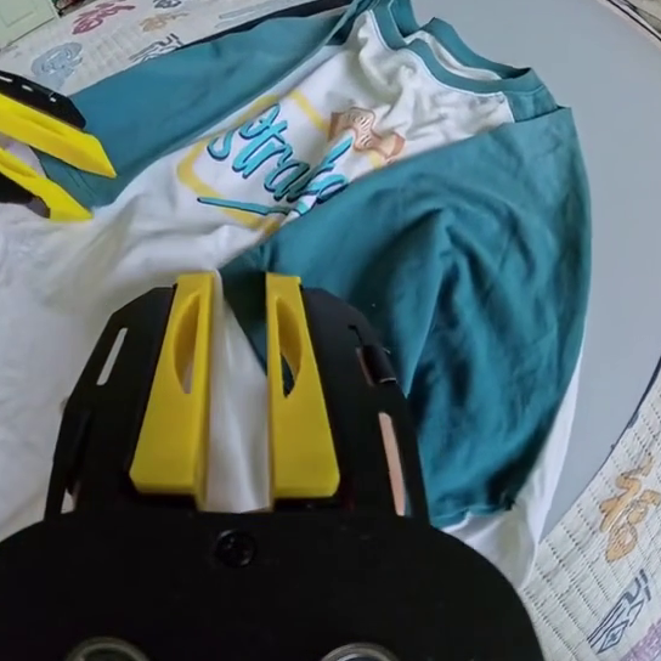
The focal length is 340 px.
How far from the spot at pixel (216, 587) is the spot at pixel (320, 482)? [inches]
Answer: 1.1 in
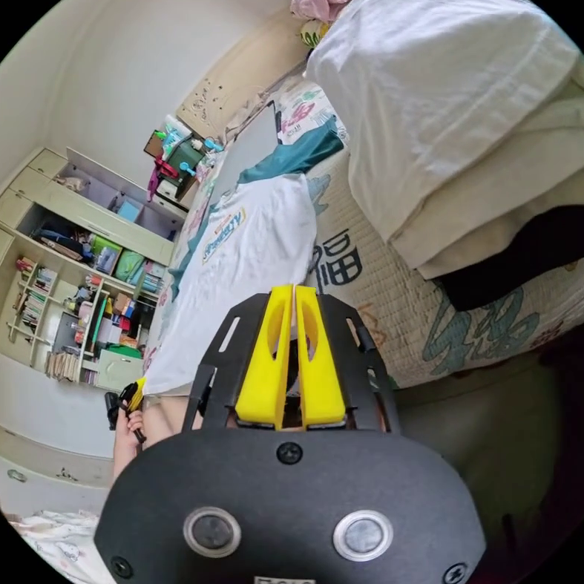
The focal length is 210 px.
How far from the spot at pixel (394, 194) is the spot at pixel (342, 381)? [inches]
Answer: 6.8 in
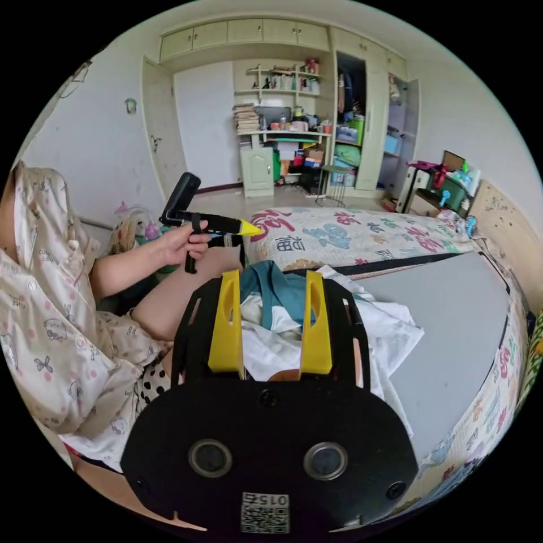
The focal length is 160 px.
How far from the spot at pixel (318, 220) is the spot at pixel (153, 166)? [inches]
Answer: 94.5 in
